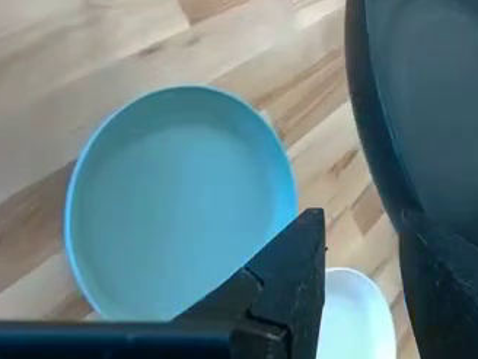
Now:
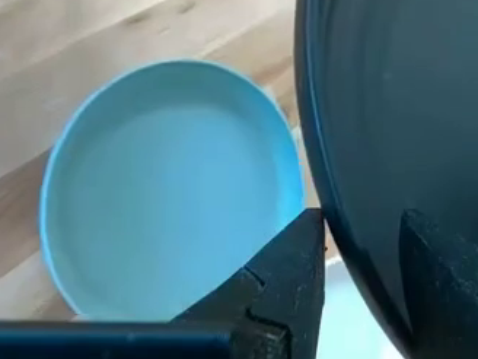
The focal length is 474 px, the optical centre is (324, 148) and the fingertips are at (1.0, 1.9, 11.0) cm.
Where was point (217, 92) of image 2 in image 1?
[220, 115]
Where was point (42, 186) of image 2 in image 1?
[67, 194]
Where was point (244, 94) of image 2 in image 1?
[243, 117]
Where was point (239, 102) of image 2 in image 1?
[239, 124]
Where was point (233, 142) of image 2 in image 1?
[233, 160]
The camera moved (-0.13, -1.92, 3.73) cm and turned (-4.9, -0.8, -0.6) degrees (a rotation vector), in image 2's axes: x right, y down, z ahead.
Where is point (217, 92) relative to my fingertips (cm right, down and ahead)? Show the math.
Match in image 1: (220, 115)
Lens distortion: small
Corrected for the turn = (220, 115) rotated by (4.9, 0.8, 0.6) degrees = (227, 73)
Shift in y = 73 - 92 = -19 px
Pixels from centre = 73 - 148 = -75 px
Depth = (focal length * move down - pixels from centre * move ahead) / shift = (474 * (-1.92) - (-75) * 3.73) / (-19) = (-910.08 - (-279.75)) / (-19) = -630.33 / (-19) = 33.2 cm
Right of the camera = (x - centre x) * depth / focal length = (217 - 324) * 33.2 / 474 = -7.5 cm
Down from the camera = (y - centre y) * depth / focal length = (92 - 148) * 33.2 / 474 = -3.9 cm
Offset = (right, down, depth) - fingertips = (-7.5, -3.9, 33.2) - (1.0, 1.9, 11.0) = (-8.5, -5.8, 22.2) cm
Between the fingers? no
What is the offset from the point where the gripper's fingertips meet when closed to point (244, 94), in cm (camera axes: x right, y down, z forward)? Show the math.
Match in image 1: (243, 117)
Lens distortion: small
Corrected for the turn = (243, 117) rotated by (4.9, 0.8, 0.6) degrees = (250, 75)
Shift in y = 75 - 94 = -19 px
Pixels from centre = 75 - 148 = -73 px
Depth = (focal length * move down - pixels from centre * move ahead) / shift = (474 * (-1.92) - (-73) * 3.73) / (-19) = (-910.08 - (-272.29)) / (-19) = -637.79 / (-19) = 33.6 cm
Right of the camera = (x - centre x) * depth / focal length = (244 - 324) * 33.6 / 474 = -5.7 cm
Down from the camera = (y - centre y) * depth / focal length = (94 - 148) * 33.6 / 474 = -3.8 cm
Offset = (right, down, depth) - fingertips = (-5.7, -3.8, 33.6) - (1.0, 1.9, 11.0) = (-6.7, -5.7, 22.6) cm
Between the fingers? no
